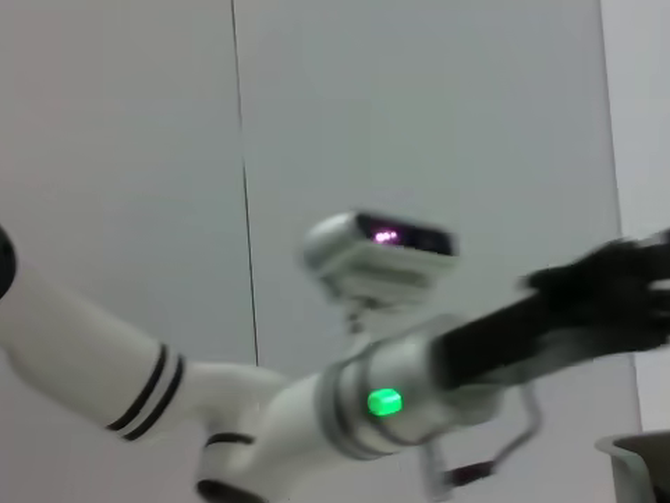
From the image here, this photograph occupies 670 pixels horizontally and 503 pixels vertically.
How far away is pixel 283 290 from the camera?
2.656ft

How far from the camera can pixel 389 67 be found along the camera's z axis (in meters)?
0.86

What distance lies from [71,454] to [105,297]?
0.456 ft

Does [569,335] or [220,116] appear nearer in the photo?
[569,335]

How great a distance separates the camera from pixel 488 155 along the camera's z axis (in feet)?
2.86

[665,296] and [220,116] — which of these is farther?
[220,116]

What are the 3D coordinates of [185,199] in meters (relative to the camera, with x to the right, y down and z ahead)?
(-0.139, -0.048, 0.796)

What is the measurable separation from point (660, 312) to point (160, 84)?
561 millimetres

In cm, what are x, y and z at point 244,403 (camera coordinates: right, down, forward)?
(-5.3, 8.9, 49.8)

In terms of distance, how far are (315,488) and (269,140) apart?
0.34 meters

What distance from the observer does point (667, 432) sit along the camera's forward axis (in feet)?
1.67

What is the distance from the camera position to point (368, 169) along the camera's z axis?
0.84 m

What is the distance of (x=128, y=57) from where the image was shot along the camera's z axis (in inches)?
31.29

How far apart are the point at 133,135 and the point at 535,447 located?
0.50m

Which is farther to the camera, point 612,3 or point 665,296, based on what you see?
point 612,3

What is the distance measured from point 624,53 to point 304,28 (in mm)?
342

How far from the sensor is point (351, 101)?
0.84m

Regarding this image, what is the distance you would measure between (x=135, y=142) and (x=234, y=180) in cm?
9.5

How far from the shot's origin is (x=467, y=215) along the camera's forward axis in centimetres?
86.1

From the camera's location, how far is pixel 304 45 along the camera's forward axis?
0.84m

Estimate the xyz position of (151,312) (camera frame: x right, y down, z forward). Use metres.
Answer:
(-0.166, 0.056, 0.778)
